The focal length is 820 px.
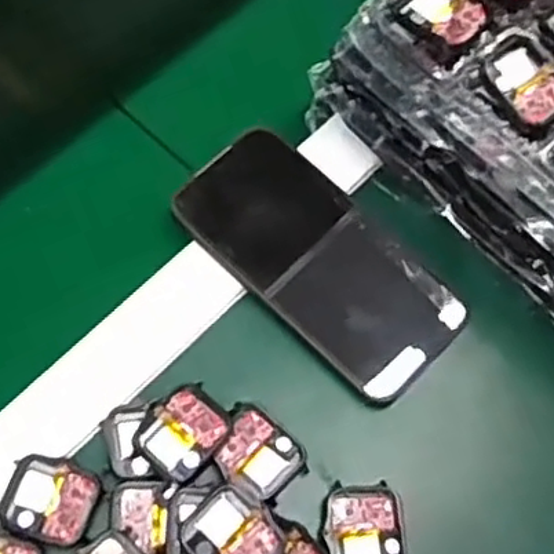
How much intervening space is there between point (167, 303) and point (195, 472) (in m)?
0.093

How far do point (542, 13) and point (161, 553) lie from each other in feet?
1.046

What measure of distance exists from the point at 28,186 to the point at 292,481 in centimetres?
22.1

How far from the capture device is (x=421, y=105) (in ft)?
1.336

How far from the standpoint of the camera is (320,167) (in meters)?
0.473

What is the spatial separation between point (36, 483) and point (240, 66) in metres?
0.269

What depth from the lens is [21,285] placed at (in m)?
0.463

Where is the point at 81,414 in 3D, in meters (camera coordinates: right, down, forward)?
(-0.097, 0.068, 0.404)

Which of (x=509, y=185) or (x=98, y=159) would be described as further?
(x=98, y=159)

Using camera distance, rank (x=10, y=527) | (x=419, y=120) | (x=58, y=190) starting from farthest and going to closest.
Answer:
(x=58, y=190) → (x=419, y=120) → (x=10, y=527)

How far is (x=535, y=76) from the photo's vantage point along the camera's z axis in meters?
0.400

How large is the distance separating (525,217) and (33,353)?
28.3 cm

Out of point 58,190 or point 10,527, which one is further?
point 58,190

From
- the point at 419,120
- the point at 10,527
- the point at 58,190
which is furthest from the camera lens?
the point at 58,190

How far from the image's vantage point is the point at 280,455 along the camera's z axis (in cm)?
40.0

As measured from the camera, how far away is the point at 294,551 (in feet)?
1.246

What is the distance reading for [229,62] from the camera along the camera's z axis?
49.8 centimetres

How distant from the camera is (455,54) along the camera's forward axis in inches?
15.83

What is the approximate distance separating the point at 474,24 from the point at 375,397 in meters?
0.192

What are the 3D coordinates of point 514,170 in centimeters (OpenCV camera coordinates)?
(11.3, -5.1, 39.4)

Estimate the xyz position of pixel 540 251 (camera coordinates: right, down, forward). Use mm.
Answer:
(128, -12, 399)

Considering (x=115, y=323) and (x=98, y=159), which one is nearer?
(x=115, y=323)

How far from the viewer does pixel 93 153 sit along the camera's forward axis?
1.556 feet
